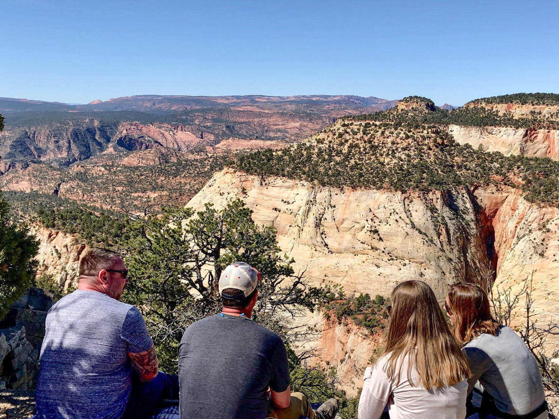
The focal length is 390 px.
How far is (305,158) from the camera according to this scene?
100ft

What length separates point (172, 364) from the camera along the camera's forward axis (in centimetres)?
999

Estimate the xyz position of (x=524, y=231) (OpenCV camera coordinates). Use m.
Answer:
(16.66, 1.50, 25.75)

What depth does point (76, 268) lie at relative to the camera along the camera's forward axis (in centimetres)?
2365

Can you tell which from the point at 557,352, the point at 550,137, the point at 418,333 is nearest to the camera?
the point at 418,333

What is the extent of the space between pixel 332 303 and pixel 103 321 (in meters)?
20.2

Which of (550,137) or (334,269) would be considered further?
(550,137)

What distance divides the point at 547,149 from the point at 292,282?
28.0 m

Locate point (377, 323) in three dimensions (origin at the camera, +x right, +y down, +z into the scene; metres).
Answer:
(5.14, 5.97, 19.85)

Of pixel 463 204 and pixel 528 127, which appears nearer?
pixel 463 204

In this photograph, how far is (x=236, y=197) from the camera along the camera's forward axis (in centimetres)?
2768

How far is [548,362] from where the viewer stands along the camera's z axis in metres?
5.86

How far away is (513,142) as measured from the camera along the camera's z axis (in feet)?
116

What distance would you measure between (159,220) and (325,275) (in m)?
15.3

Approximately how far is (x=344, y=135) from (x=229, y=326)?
103ft

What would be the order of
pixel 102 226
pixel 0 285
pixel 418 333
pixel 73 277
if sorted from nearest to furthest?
pixel 418 333 → pixel 0 285 → pixel 73 277 → pixel 102 226

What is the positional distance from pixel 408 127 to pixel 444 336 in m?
32.8

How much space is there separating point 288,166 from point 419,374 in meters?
27.0

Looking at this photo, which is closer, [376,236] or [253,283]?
[253,283]

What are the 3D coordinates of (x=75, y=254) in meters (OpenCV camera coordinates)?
(-12.39, 2.76, 24.06)

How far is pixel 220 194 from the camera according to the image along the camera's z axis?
28.7 metres

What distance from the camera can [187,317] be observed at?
9338 millimetres

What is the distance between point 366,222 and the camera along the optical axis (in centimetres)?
2563
